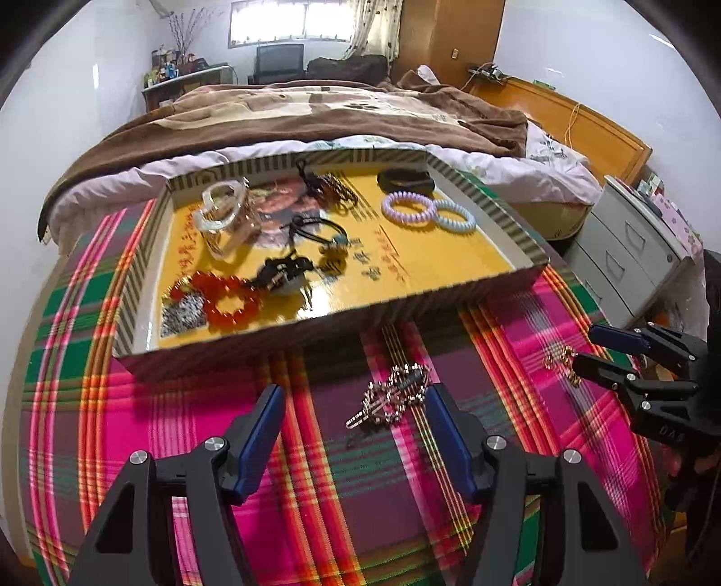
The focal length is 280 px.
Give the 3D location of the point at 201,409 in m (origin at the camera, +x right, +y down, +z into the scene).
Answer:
(-0.088, 0.053, 0.132)

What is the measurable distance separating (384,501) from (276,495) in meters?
0.053

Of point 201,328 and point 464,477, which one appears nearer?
point 464,477

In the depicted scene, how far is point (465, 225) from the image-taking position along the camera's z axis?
0.251 m

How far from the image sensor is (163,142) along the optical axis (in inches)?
18.90

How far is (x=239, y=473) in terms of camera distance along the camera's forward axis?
6.7 cm

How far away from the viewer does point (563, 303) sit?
217 millimetres

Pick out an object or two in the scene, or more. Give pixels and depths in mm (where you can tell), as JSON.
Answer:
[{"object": "gold chain", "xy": [561, 361]}, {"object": "bed", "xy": [316, 117], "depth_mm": 647}, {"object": "pale blue coil", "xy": [455, 217], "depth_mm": 272}, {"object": "yellow tray", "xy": [451, 295], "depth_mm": 170}, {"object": "lilac coil", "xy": [408, 205], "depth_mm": 271}, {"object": "silver chain", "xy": [392, 397]}]

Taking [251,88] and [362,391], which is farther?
[251,88]

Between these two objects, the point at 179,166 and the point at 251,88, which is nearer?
the point at 179,166

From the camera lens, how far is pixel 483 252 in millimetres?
242

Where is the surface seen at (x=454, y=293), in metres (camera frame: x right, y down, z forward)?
(0.063, -0.014, 0.170)

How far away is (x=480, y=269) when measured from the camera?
225mm

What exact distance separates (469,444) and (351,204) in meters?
0.241

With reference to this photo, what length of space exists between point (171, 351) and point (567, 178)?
1.150 meters

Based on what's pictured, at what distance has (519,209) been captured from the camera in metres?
0.698

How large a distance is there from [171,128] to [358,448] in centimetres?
90.8

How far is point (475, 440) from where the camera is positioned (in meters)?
0.078
